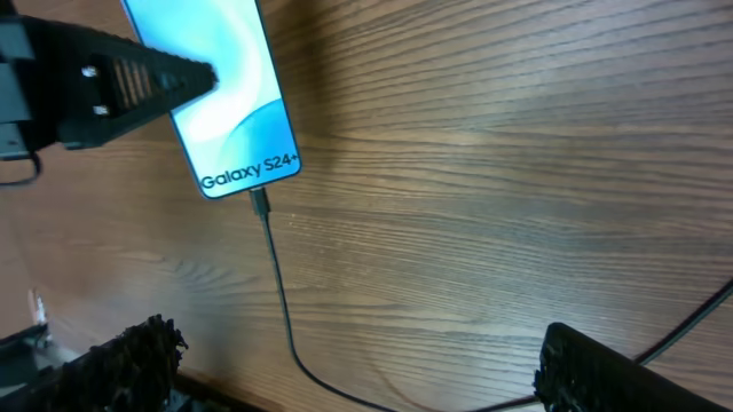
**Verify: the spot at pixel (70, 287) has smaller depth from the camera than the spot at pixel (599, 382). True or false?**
False.

